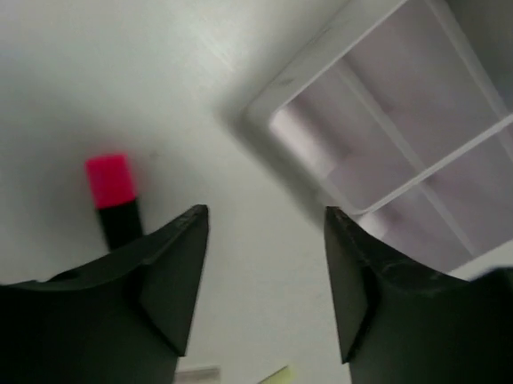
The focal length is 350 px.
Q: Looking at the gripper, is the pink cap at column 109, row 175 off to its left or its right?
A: left
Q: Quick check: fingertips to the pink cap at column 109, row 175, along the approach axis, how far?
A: 6.5 cm
